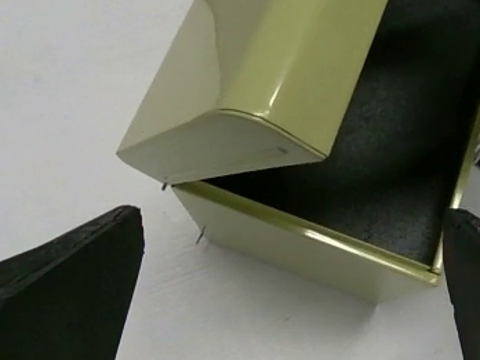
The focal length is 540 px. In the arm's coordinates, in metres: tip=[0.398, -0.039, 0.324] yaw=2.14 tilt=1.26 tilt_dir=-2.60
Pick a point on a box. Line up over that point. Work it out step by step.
Box: at (309, 119)
Spot straight below the gripper: (275, 321)
Gap right in the picture ≈ 0.005 m
Gap up in the picture ≈ 0.028 m
Picture right, in the arm's axes = (cos(yaw), sin(yaw)) = (cos(2.14), sin(2.14)) = (-0.539, 0.842)
Picture up, in the arm's axes = (-sin(yaw), cos(yaw)) = (-0.842, -0.539)
Move = gap right × picture right + gap up × picture up = 0.005 × (-0.539, 0.842) + 0.028 × (-0.842, -0.539) = (-0.026, -0.011) m
Target = tip + move = (0.398, -0.039) + (-0.026, -0.011) = (0.372, -0.050) m
Length of the move = √((-0.026)² + (-0.011)²) = 0.028 m
Lined up before the move (within 0.02 m)? 0.028 ≥ 0.02, so no
